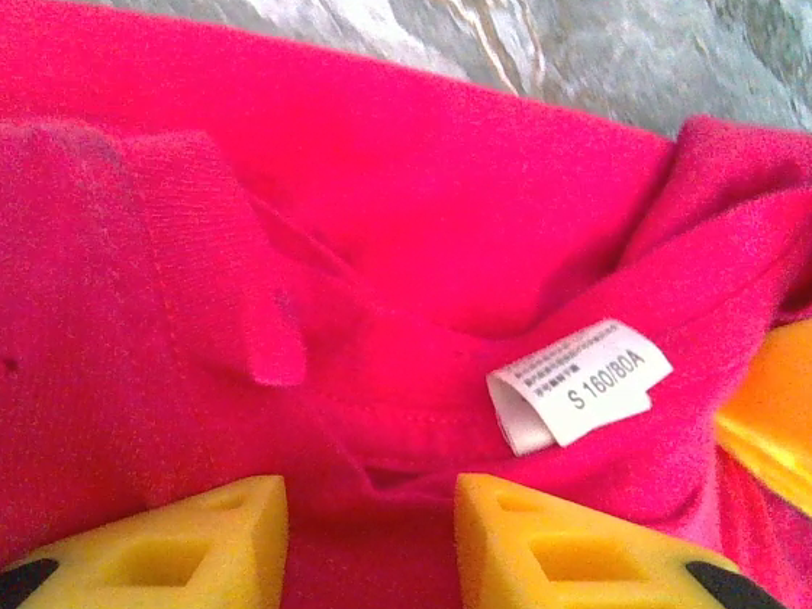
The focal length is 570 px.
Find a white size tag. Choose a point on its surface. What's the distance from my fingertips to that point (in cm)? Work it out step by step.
Where the fingertips would meet: pixel (368, 506), depth ≈ 9.3 cm
White size tag: pixel (580, 384), depth ≈ 9.8 cm
Forward = object depth - fingertip depth = 9.8 - 9.3 = 0.5 cm
Right of the fingertips ≈ 3.7 cm
Down from the fingertips ≈ -1.9 cm
Straight-line distance = √(forward² + right² + down²) = √(0.5² + 3.7² + (-1.9)²) = 4.2 cm
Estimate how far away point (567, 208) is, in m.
0.133
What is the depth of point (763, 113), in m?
0.194
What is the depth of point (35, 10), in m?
0.090
